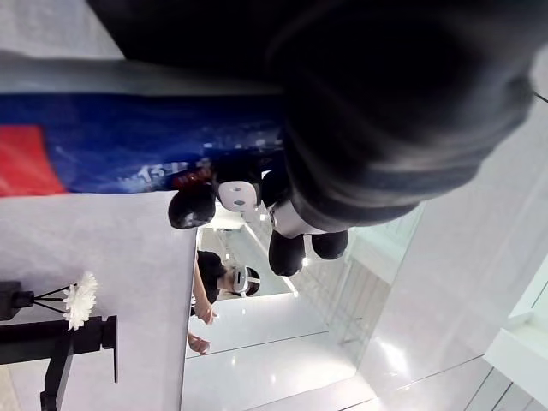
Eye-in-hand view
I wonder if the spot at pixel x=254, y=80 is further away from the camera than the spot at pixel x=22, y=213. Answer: No
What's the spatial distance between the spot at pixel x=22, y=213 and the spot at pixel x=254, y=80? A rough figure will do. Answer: The estimated distance from the spot at pixel x=254, y=80 to the spot at pixel x=22, y=213 is 0.41 m.
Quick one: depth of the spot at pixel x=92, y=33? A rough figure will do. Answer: From the lens, the spot at pixel x=92, y=33 is about 0.29 m away.
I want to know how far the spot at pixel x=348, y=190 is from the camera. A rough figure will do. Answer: Along the camera's viewing axis, the spot at pixel x=348, y=190 is 0.07 m out.
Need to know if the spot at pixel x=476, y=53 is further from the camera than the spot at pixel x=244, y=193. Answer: No
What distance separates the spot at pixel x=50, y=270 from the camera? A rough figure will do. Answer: Along the camera's viewing axis, the spot at pixel x=50, y=270 is 0.37 m out.
